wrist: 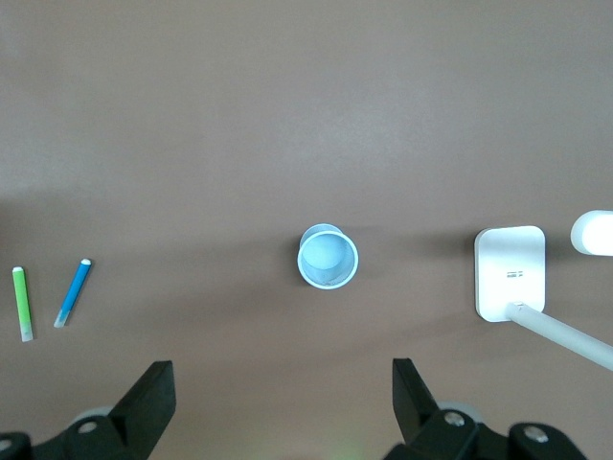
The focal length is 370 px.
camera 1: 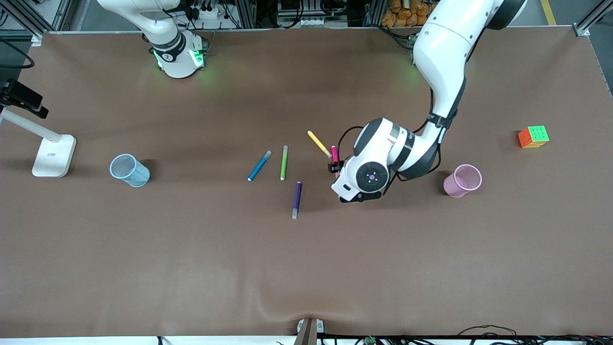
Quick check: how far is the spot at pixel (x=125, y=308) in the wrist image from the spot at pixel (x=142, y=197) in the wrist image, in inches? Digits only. 7.8
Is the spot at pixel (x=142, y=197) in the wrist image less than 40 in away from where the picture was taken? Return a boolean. true
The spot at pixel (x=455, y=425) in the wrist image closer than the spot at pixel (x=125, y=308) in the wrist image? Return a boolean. true
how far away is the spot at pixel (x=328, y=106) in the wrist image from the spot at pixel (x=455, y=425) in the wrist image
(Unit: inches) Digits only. 22.6
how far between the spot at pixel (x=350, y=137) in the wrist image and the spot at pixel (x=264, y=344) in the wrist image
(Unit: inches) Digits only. 15.5
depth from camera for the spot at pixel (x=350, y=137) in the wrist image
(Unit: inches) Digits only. 24.4
